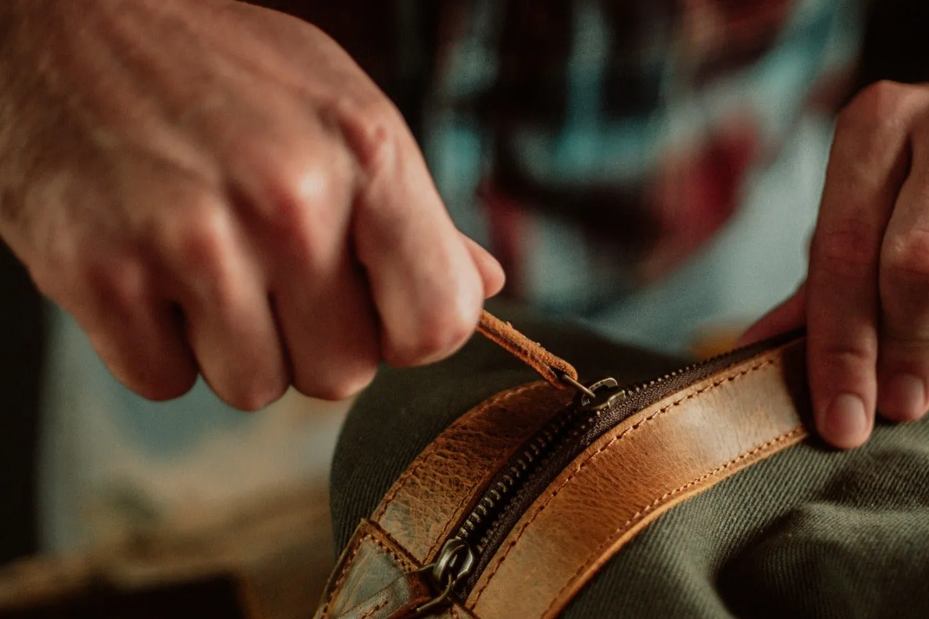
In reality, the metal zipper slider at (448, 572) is 1.0 centimetres wide.
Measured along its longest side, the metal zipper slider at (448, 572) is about 2.0 centimetres.
